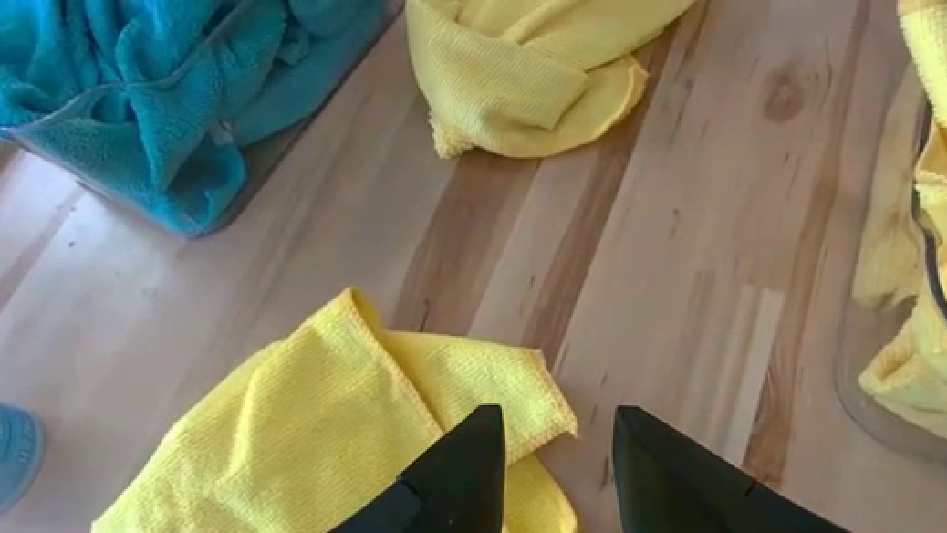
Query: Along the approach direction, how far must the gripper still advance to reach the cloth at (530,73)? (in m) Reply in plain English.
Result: Approximately 0.226 metres.
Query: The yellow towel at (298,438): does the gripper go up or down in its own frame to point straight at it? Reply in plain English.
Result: Move down.
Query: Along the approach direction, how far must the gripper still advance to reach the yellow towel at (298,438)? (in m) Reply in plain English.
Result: Approximately 0.113 metres.
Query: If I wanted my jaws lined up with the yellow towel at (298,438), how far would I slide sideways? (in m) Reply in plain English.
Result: Should be 0.097 metres to the left.
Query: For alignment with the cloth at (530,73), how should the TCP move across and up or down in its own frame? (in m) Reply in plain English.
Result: Go 0.002 metres to the left and 0.078 metres up.
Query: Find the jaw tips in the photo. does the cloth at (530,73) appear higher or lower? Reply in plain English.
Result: The cloth at (530,73) is higher in the photo.
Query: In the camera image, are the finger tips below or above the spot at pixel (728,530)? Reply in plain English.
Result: The finger tips appear above the spot at pixel (728,530) in the camera image.
